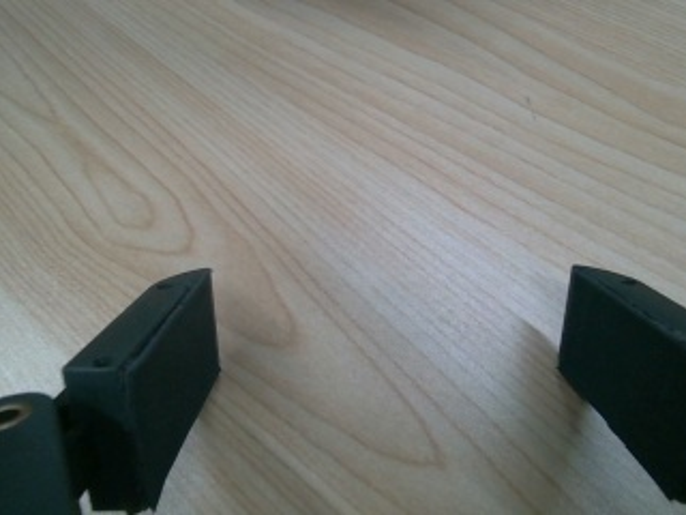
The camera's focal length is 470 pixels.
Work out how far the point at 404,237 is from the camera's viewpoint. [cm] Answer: The camera is 11.9 cm from the point at 404,237.
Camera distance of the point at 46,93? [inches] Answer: 5.8 in from the camera.
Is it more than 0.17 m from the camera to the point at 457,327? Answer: No.
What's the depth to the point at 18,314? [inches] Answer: About 4.3 in.
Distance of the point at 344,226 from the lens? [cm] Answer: Around 12.1 cm.
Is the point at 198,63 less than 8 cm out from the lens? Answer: No.
